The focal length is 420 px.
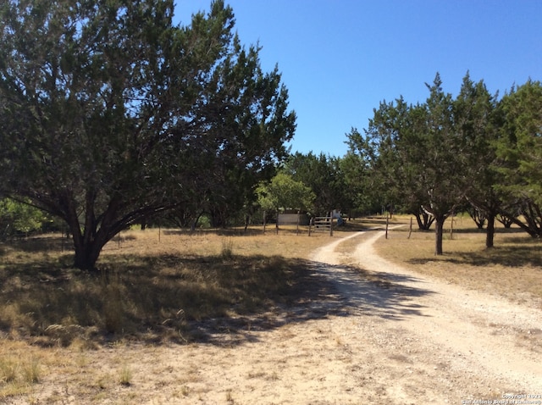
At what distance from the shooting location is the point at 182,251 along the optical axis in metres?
23.1

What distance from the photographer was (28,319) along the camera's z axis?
800cm

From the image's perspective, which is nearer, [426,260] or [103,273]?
[103,273]

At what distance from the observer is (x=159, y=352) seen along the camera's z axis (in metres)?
6.44

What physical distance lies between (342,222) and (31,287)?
47.2 meters

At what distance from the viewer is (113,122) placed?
1159cm

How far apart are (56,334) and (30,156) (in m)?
6.29

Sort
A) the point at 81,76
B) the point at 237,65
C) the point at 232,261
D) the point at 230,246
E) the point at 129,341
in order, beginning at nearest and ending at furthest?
the point at 129,341, the point at 81,76, the point at 237,65, the point at 232,261, the point at 230,246

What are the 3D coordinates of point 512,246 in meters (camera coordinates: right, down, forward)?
(14.13, 2.55, 24.38)

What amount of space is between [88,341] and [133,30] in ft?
33.0

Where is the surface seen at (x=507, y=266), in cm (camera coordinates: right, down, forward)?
(939, 254, 1655)

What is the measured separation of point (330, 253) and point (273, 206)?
91.5ft

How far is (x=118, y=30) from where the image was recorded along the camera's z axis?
13.0m

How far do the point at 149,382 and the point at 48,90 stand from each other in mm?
9836

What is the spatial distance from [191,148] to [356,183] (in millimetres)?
10298

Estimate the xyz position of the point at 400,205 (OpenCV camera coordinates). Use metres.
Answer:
(6.37, 0.15, 20.56)

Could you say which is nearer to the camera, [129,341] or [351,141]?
[129,341]

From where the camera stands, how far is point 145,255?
67.9 ft

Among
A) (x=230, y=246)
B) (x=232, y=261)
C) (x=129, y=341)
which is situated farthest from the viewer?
(x=230, y=246)

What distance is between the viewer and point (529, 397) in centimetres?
446

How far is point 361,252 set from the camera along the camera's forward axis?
74.1ft

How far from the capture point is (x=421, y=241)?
1235 inches

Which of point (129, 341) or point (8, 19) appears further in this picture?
point (8, 19)
